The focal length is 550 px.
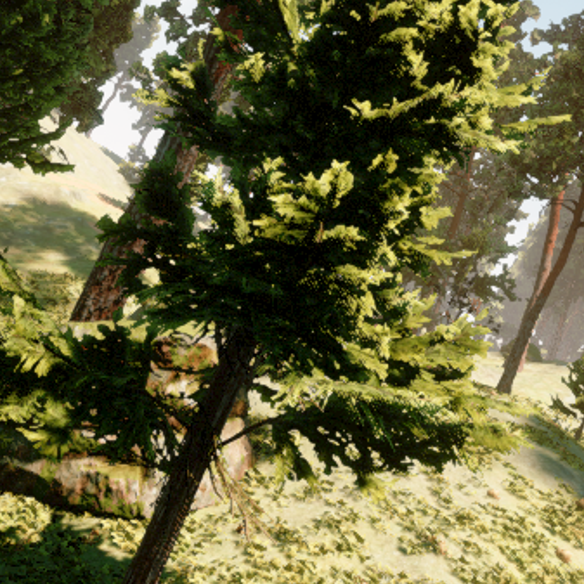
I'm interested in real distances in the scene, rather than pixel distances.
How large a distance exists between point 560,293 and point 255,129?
82240 mm

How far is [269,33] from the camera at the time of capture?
28.9 ft

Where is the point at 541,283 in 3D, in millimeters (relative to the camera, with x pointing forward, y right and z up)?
(42041, 18008, 992)

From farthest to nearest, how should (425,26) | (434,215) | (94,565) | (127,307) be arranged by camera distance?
(127,307) → (94,565) → (434,215) → (425,26)

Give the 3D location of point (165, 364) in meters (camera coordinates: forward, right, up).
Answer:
(16.60, -3.80, -2.04)

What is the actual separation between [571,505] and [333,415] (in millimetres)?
14274

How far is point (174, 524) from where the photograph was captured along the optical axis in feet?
29.8

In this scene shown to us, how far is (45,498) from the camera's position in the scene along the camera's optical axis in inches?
633

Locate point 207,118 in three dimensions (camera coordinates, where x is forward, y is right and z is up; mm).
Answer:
(10128, -1637, 3340)

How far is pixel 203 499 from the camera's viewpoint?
1686cm

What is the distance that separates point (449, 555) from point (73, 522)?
10.0 m

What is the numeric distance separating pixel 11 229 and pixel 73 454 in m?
31.8

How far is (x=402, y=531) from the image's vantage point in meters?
16.8

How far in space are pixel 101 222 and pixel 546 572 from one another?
1506cm

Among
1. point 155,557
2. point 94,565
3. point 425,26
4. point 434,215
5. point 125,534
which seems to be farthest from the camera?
point 125,534

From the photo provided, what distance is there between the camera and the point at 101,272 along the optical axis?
18.8 metres

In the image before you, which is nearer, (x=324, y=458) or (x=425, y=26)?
(x=425, y=26)

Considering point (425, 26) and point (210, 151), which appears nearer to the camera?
point (425, 26)

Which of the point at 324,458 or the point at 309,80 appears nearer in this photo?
the point at 309,80

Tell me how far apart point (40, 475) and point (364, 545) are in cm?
916

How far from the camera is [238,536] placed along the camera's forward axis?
51.6 feet

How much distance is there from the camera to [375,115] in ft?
19.4

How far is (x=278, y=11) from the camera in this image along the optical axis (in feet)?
27.5
